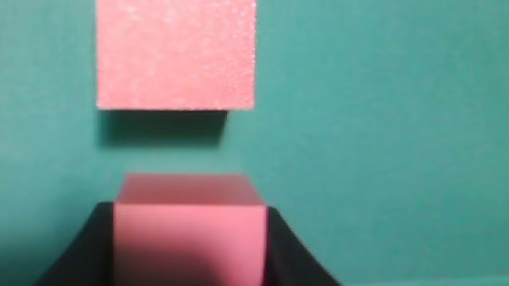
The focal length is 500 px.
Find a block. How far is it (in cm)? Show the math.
Pixel: (176, 6)
Endpoints: (97, 29), (255, 29)
Span in pixels = 255 − 97 = 158 px
True span ≈ 3.0 cm
Depth = focal length × true span / span in pixels = 500 × 3.0 / 158 = 9.5 cm
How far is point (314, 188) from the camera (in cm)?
12.8
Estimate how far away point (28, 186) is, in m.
0.124
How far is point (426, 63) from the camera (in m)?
0.127
